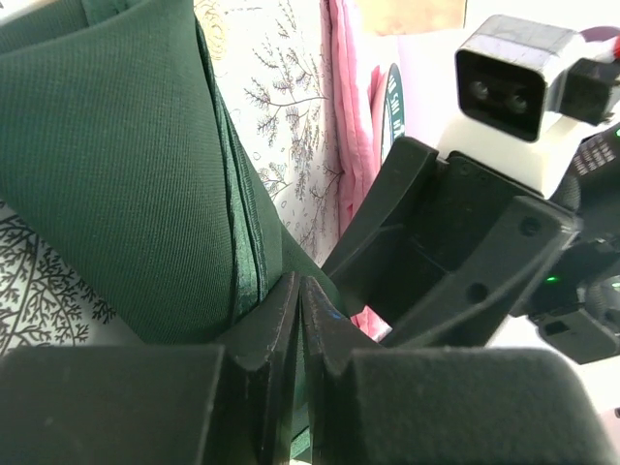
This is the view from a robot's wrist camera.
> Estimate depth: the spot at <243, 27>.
14.9 centimetres
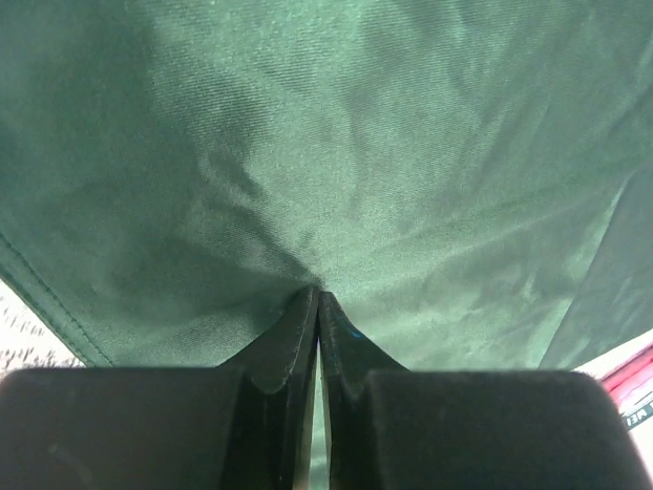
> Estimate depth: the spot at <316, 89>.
10.5 centimetres
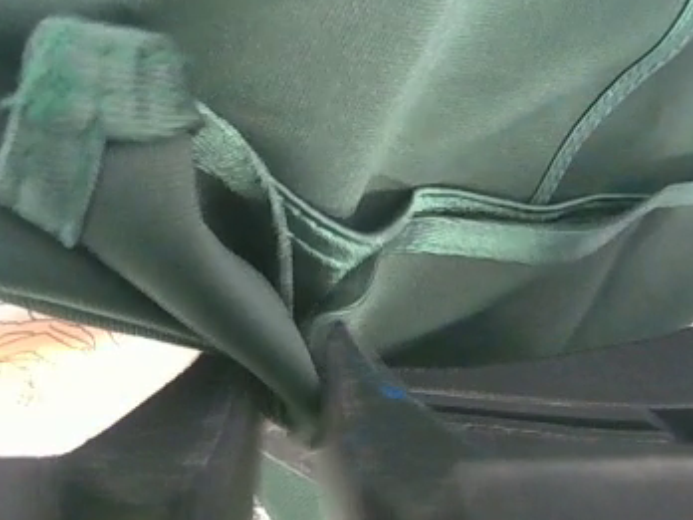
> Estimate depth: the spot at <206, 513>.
6.6 centimetres
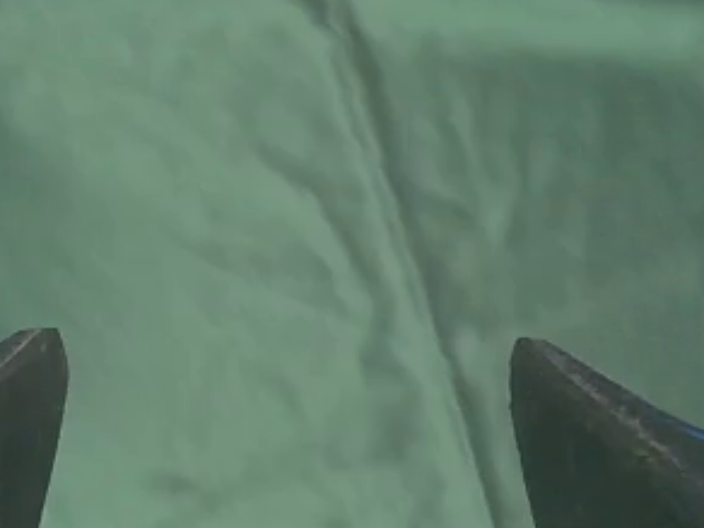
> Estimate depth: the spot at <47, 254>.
26.8 centimetres
